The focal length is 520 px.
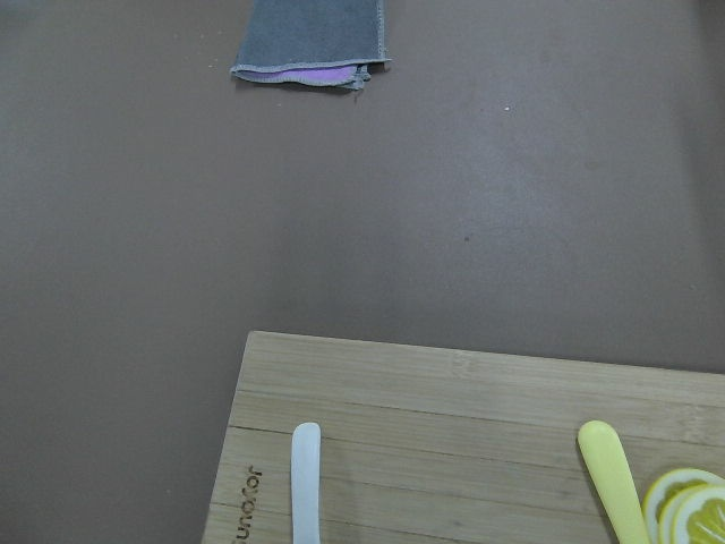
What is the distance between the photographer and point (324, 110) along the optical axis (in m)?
0.44

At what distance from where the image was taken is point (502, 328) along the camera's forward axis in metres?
0.35

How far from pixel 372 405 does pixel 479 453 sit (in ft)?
0.23

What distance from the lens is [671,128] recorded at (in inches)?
15.76

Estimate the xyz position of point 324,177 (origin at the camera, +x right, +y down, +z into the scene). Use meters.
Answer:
(-0.031, -0.074, 0.416)

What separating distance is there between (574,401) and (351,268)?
17.1cm

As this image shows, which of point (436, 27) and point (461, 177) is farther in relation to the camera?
point (436, 27)

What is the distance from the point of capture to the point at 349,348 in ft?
1.12

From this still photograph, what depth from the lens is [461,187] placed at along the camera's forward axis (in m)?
0.40

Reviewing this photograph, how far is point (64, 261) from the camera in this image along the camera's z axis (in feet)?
1.34

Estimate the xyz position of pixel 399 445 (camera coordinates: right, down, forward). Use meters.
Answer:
(0.021, 0.105, 0.313)

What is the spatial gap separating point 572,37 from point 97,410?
47.3 centimetres

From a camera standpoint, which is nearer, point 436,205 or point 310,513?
point 310,513

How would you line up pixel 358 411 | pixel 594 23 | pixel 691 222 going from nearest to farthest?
pixel 358 411
pixel 691 222
pixel 594 23

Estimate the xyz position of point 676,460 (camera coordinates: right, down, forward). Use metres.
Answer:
(0.176, 0.107, 0.293)

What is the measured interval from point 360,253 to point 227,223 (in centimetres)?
10.9

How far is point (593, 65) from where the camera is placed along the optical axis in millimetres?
432

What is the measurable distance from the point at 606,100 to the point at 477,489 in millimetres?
313

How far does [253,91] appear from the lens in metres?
0.46

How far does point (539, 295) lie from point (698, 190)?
0.14 m

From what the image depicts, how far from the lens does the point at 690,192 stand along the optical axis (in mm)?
377

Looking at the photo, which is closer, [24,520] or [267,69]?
[24,520]

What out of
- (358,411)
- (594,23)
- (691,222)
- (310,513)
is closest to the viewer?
(310,513)
